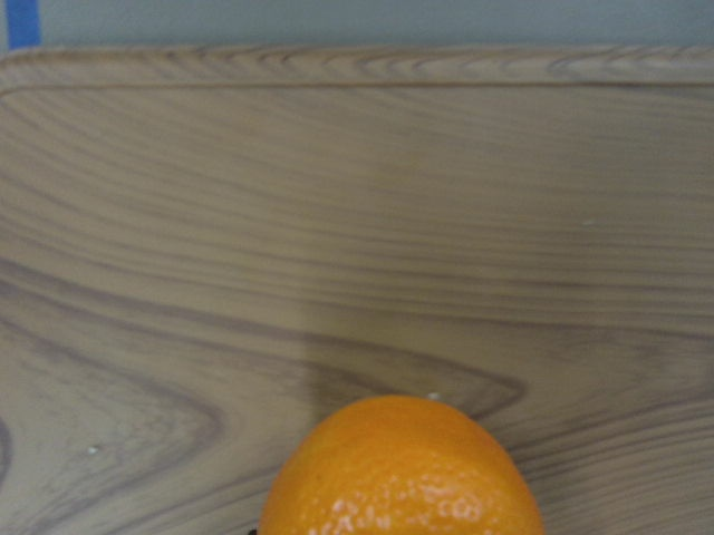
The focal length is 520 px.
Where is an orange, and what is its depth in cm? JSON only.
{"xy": [395, 465], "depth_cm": 11.7}
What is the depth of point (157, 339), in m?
0.159
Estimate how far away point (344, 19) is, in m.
0.161
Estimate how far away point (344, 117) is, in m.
0.157
